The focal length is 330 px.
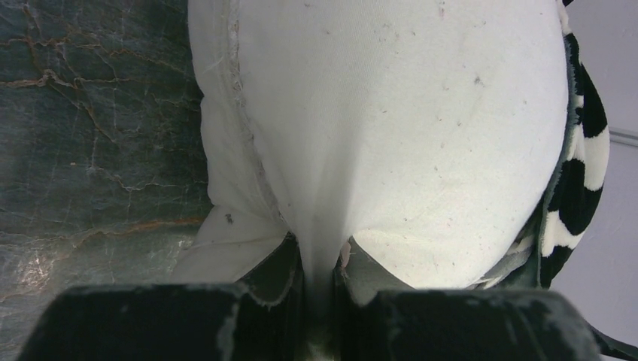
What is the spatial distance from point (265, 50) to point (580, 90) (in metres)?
0.286

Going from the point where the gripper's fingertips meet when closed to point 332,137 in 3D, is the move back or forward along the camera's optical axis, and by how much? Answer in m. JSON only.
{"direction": "back", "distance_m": 0.031}

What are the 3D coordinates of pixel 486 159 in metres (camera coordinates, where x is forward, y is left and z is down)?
(0.194, -0.097, -0.014)

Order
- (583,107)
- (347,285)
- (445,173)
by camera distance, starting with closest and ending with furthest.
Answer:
(347,285) → (445,173) → (583,107)

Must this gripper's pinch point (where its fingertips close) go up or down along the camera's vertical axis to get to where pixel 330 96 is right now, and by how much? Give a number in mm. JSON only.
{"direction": "up", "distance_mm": 50}

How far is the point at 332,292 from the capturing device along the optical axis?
0.069 metres

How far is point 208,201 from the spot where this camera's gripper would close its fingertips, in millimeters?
142

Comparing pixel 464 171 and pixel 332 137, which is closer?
pixel 332 137

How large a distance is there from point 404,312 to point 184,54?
21.9cm

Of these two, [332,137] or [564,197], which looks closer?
[332,137]

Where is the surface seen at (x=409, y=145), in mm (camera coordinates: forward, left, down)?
(151, -40, -17)

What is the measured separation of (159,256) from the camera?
0.244 meters

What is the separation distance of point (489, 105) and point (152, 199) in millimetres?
223

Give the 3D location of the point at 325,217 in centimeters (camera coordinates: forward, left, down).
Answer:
(11.4, 0.0, 1.3)

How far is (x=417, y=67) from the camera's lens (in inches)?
5.63

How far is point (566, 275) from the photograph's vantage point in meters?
0.800

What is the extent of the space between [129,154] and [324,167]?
0.150m

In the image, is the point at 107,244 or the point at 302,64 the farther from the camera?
the point at 107,244

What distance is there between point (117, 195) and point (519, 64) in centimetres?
26.0

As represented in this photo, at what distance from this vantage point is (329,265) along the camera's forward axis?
0.093 metres

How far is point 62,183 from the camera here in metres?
0.181

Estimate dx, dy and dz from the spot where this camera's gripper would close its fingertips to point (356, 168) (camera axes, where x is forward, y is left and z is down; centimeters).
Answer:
(-2.7, -1.4, -2.4)

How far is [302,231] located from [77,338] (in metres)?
0.084

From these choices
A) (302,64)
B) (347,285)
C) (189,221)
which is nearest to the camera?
(347,285)

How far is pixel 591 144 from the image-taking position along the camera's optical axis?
293mm

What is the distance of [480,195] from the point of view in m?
0.201

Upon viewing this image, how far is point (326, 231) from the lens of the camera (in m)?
0.116
